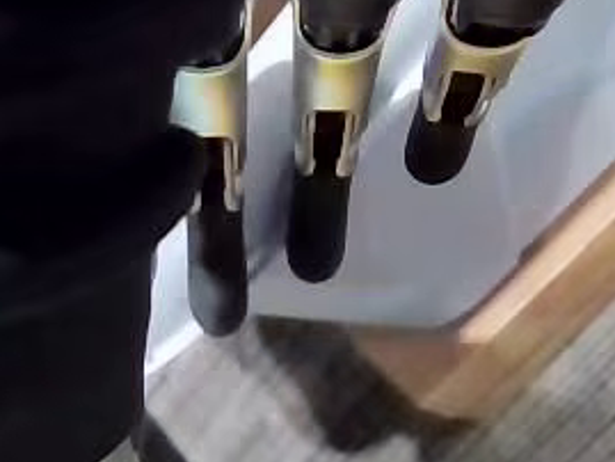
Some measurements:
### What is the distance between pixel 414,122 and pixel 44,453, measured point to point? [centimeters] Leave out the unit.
11.7

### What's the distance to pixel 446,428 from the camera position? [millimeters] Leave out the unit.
603

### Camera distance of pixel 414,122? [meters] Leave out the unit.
0.156

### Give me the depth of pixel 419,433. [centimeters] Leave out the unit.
61.1

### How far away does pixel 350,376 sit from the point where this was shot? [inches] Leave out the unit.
25.6

